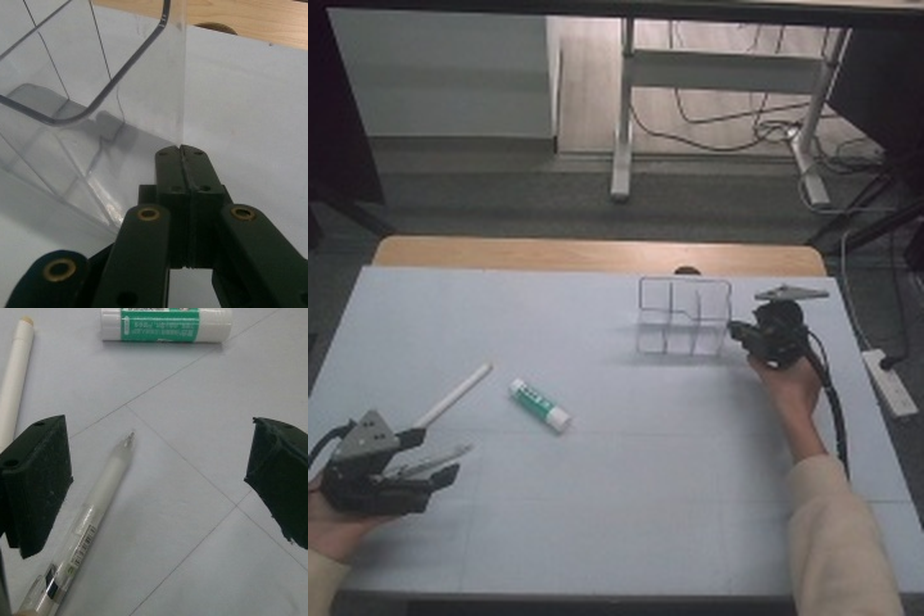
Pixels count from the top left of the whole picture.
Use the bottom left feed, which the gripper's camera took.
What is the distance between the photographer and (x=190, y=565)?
134 mm

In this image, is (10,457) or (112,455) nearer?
(10,457)

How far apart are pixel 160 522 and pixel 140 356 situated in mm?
128

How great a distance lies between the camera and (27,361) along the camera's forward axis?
0.187 m

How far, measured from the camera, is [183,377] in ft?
0.655

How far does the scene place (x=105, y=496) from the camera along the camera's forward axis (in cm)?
14.3

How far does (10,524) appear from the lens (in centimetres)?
7.8

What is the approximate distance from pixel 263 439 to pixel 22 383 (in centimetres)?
15.2

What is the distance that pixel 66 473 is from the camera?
107 mm

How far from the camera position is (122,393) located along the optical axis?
0.611 feet

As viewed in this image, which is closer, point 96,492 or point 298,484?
point 298,484

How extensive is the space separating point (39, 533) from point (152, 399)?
4.95 inches

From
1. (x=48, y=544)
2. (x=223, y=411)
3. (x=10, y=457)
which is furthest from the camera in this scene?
(x=223, y=411)

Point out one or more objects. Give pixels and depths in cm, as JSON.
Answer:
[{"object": "printed label", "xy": [90, 529], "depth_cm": 13.1}, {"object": "green label", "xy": [165, 323], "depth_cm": 20.0}]

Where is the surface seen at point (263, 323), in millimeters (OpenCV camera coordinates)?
(95, -120, 245)

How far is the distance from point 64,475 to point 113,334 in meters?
0.137

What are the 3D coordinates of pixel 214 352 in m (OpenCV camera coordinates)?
(0.047, -0.085, 0.218)

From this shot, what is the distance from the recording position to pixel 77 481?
15.0 cm
